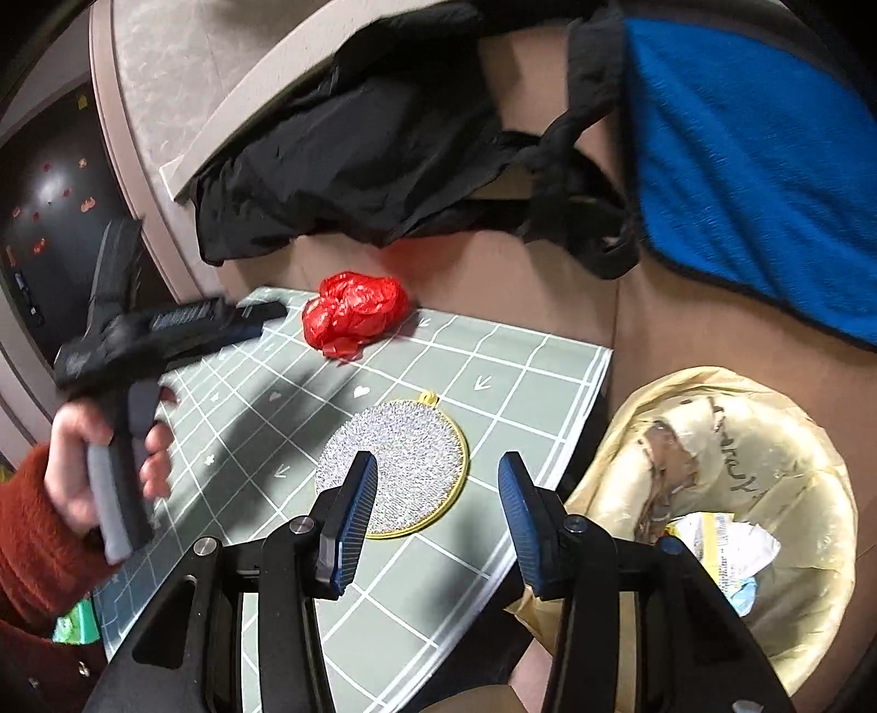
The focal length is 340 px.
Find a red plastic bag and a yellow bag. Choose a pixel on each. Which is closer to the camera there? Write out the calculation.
Red plastic bag: at (354, 307), depth ≈ 30.4 cm
Yellow bag: at (719, 441), depth ≈ 18.1 cm
Depths: 18.1 < 30.4
Answer: yellow bag
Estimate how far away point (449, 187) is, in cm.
23.3
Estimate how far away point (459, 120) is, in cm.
18.7
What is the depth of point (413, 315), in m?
0.36
